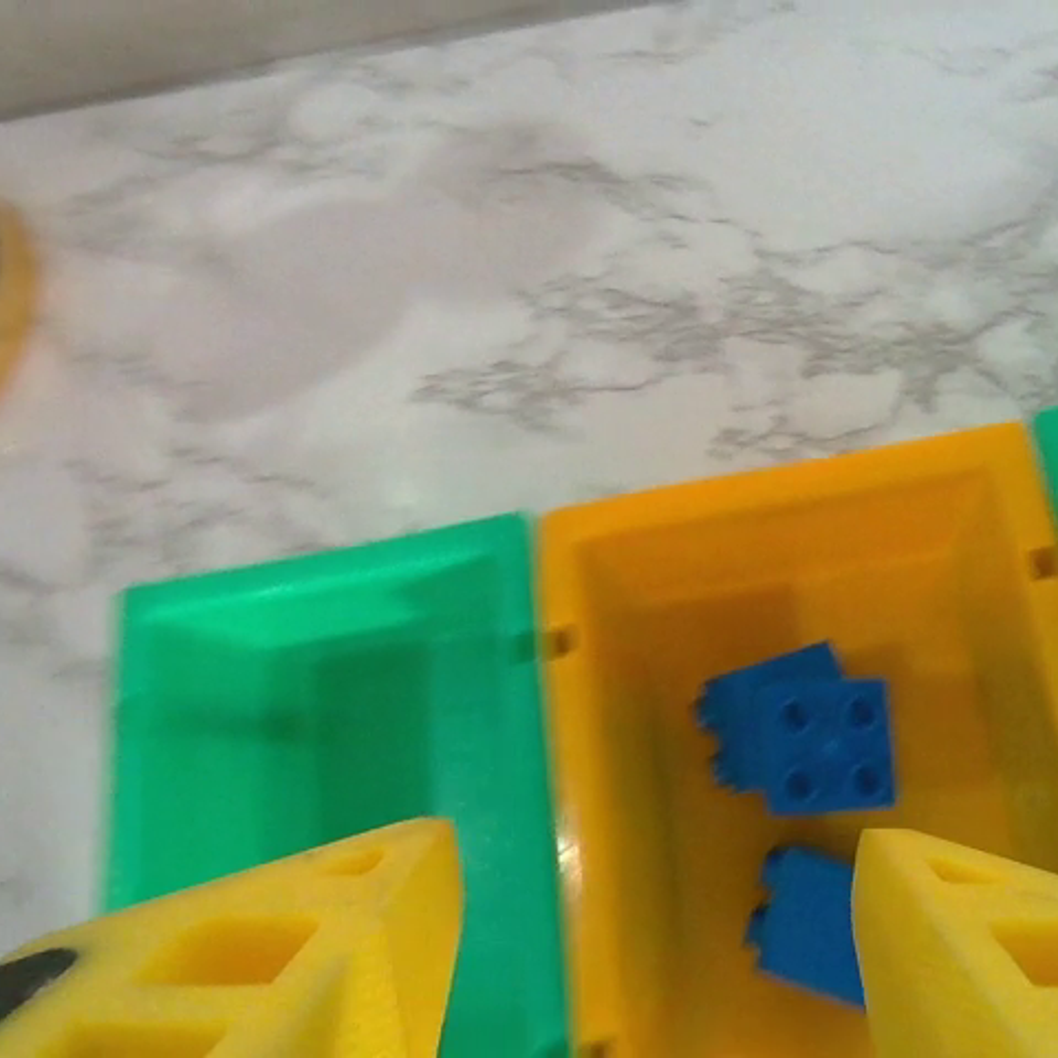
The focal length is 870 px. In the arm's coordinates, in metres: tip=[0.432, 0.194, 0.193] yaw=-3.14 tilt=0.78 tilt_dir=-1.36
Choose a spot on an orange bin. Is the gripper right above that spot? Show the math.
Orange bin: at (951, 563)
Where the gripper would land: (774, 846)
Gap right in the picture ≈ 0.055 m
Gap up in the picture ≈ 0.081 m
Picture right, in the arm's axes = (cos(yaw), sin(yaw)) = (cos(-3.14), sin(-3.14)) = (-1.000, -0.002)
Picture up, in the arm's axes = (-sin(yaw), cos(yaw)) = (0.002, -1.000)
Move = gap right · picture right + gap up · picture up = 0.055 · (-1.000, -0.002) + 0.081 · (0.002, -1.000) = (-0.055, -0.081) m
Goal = tip + move = (0.432, 0.194) + (-0.055, -0.081) = (0.377, 0.113) m
Length of the move = √((-0.055)² + (-0.081)²) = 0.098 m
Lined up (within 0.02 m)? 0.098 ≥ 0.02, so no
